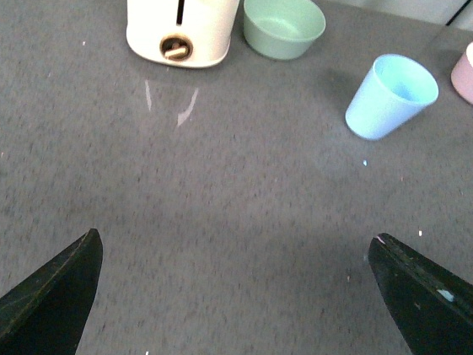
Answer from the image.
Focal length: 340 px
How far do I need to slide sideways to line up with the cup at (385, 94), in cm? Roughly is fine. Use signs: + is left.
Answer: -19
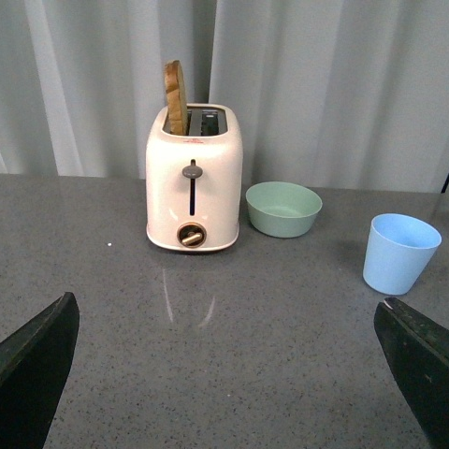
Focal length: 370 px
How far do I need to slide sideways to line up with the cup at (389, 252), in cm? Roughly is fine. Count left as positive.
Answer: -23
